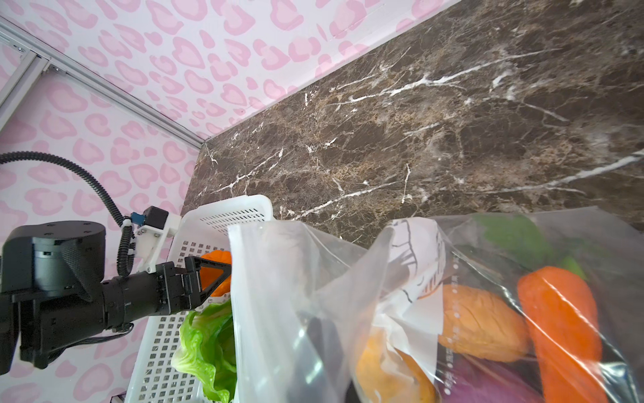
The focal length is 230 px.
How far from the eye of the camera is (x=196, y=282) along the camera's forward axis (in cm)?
31.1

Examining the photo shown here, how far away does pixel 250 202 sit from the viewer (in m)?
0.328

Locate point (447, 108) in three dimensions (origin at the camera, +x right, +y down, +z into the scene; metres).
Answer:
(0.176, -0.121, 0.311)

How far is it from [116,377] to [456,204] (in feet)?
2.911

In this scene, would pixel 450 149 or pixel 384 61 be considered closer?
pixel 450 149

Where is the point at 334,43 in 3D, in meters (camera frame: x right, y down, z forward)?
(0.032, -0.314, 0.477)

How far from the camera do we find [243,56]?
1.733ft

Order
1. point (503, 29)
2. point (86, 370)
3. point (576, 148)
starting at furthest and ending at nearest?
1. point (86, 370)
2. point (503, 29)
3. point (576, 148)

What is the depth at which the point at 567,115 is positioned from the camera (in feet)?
0.764

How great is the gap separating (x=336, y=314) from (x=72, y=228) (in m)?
0.311

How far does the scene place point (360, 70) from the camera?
17.33 inches

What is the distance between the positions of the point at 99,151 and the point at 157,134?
16.0cm

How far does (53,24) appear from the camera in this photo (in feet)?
1.654

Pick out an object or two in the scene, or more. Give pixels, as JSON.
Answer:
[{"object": "carrot", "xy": [561, 331]}, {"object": "orange round", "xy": [481, 325]}]

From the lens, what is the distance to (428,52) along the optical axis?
359 millimetres

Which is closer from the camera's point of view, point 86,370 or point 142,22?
point 142,22

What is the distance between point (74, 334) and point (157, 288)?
80mm

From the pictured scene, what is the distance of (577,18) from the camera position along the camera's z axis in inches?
10.07
